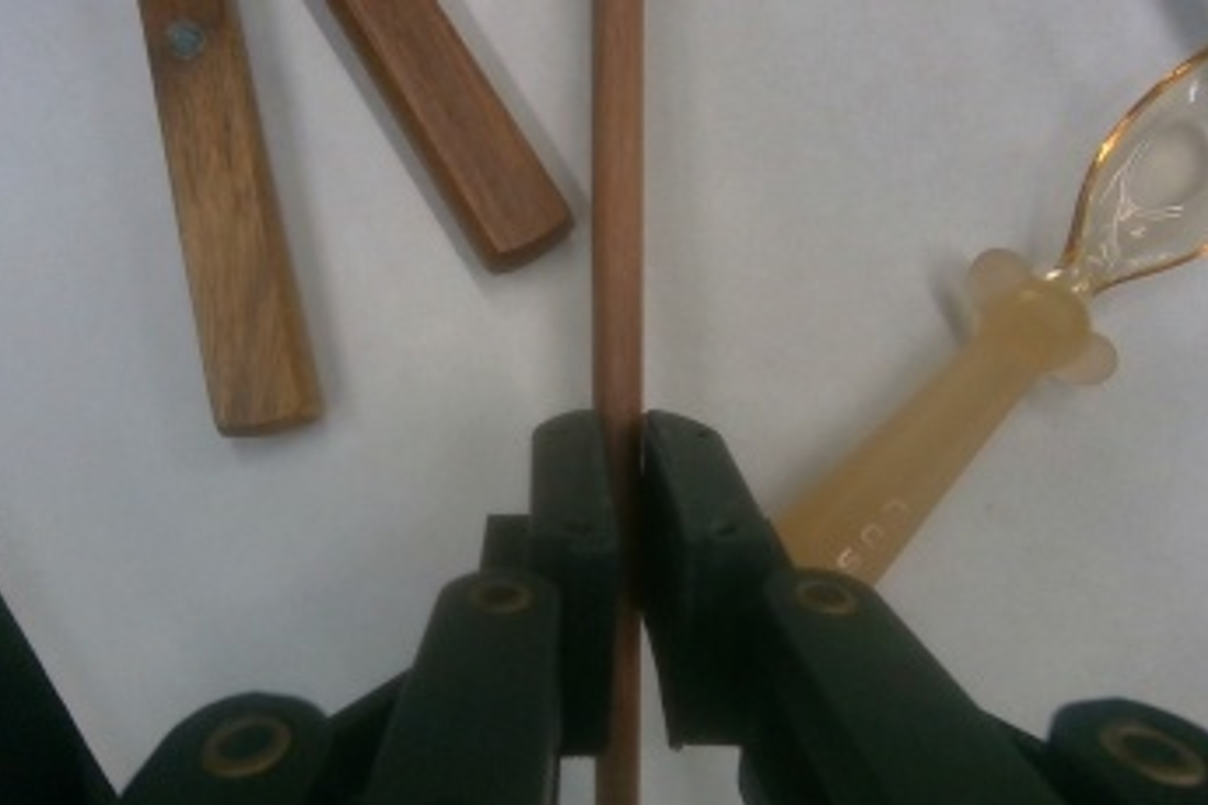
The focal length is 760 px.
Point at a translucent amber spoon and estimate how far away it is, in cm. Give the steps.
Pixel: (1188, 180)
Endpoints: (1007, 253), (1112, 361)
Size in pixels = √((1112 − 1007)² + (361 − 253)²) = 151 px
True size ≈ 2.3 cm
Depth = focal length × true size / size in pixels = 760 × 2.3 / 151 = 11.6 cm
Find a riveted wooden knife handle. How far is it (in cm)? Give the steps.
Pixel: (239, 278)
Endpoints: (179, 222), (275, 201)
Size in pixels = √((275 − 179)² + (222 − 201)²) = 98 px
True size ≈ 1.5 cm
Depth = focal length × true size / size in pixels = 760 × 1.5 / 98 = 11.6 cm
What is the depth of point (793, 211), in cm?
12.8
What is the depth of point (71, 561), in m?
0.129
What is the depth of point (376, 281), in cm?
12.8
